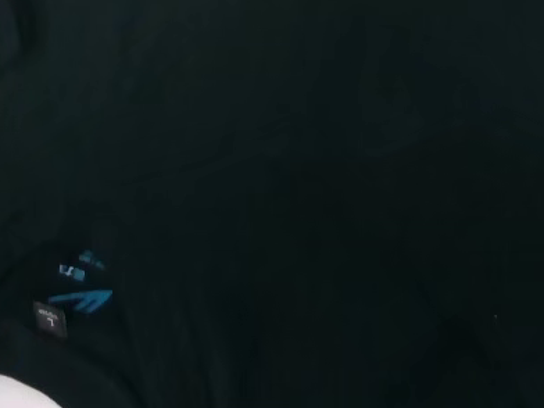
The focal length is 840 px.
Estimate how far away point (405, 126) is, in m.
0.262
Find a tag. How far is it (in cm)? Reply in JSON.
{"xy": [50, 317], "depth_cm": 34.0}
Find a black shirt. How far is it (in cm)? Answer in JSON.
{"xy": [328, 129], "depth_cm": 28.1}
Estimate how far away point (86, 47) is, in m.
0.377
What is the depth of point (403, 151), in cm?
26.1
